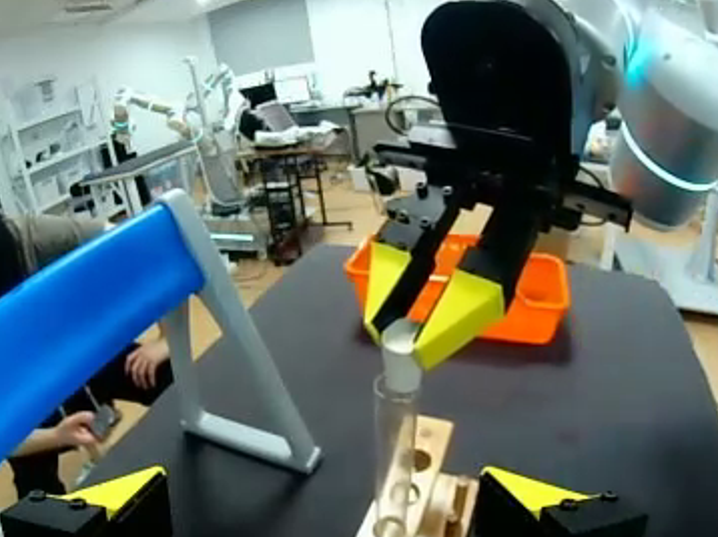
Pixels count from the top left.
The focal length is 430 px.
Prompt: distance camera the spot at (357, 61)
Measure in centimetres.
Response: 508.6 centimetres

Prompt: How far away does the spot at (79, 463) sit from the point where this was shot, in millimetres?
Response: 1256 millimetres

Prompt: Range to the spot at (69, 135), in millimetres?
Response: 3772 millimetres

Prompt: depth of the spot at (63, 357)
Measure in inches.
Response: 7.6 inches

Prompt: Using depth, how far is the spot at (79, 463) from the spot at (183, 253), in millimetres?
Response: 1549 millimetres

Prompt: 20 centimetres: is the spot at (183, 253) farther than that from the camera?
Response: Yes

